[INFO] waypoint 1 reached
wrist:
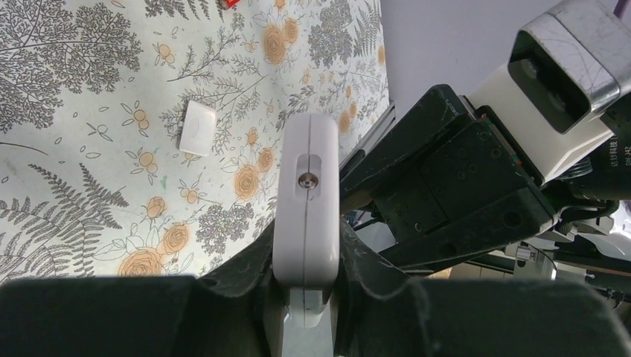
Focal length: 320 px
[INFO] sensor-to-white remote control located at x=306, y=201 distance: 88 mm
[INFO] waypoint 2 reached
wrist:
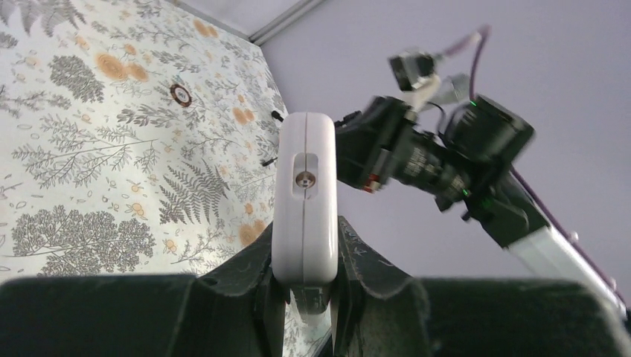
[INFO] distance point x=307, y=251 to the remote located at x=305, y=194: 16 mm
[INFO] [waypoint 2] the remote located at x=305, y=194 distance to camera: 90 mm
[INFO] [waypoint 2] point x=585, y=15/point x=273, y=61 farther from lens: Point x=273, y=61
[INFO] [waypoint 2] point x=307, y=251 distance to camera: 84 mm
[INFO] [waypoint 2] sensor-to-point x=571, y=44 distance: 654 mm
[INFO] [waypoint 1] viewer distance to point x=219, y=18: 317 mm
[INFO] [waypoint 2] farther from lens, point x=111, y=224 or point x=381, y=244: Point x=381, y=244
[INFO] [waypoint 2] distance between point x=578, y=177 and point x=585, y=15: 326 mm
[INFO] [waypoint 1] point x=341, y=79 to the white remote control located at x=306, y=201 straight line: 498 mm
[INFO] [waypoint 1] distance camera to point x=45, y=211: 215 mm
